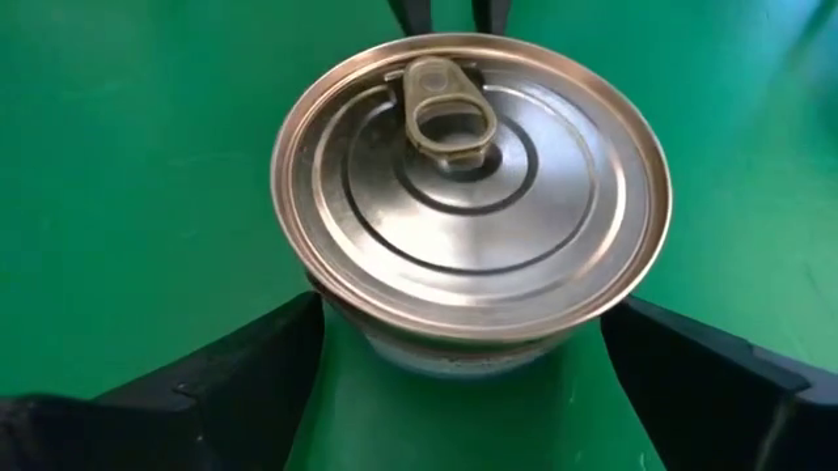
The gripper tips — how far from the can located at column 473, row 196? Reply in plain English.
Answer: From the fingertips, the distance to the can located at column 473, row 196 comes to 3.2 cm.
